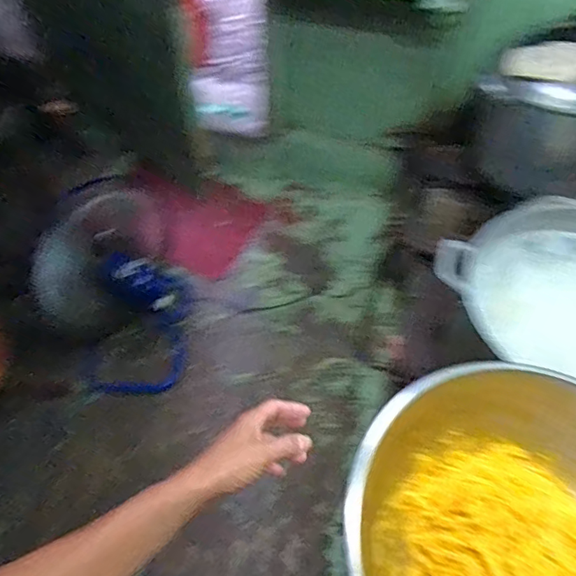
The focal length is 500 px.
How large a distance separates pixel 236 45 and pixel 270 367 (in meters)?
1.666

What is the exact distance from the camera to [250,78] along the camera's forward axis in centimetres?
215.0

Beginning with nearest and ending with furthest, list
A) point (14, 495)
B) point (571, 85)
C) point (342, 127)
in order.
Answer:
point (571, 85) → point (14, 495) → point (342, 127)

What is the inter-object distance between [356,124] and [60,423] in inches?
54.48

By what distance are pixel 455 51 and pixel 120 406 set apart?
4.698 feet

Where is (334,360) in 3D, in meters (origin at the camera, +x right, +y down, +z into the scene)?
(0.149, 0.230, 1.583)

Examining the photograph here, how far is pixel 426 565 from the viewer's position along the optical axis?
66.4cm

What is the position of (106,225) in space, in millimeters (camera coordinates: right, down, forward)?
(-477, -163, 1337)

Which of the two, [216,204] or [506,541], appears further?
[216,204]

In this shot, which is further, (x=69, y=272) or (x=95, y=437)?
(x=95, y=437)

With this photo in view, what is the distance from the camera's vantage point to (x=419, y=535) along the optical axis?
68.0cm

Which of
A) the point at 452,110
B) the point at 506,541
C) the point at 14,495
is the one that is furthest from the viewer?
the point at 452,110

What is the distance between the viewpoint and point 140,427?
155.4cm

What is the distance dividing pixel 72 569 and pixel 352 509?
0.316 meters

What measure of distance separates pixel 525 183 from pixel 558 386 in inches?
39.18

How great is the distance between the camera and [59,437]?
4.828 ft

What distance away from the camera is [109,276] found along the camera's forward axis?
1396 millimetres

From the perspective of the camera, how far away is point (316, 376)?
61.62 inches

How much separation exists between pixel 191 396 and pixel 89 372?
0.313m

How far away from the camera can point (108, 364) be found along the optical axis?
1524mm

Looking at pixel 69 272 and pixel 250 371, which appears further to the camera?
pixel 250 371

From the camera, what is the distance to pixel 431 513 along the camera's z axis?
2.254 feet

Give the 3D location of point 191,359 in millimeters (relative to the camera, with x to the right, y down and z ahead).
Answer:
(-308, 227, 1605)
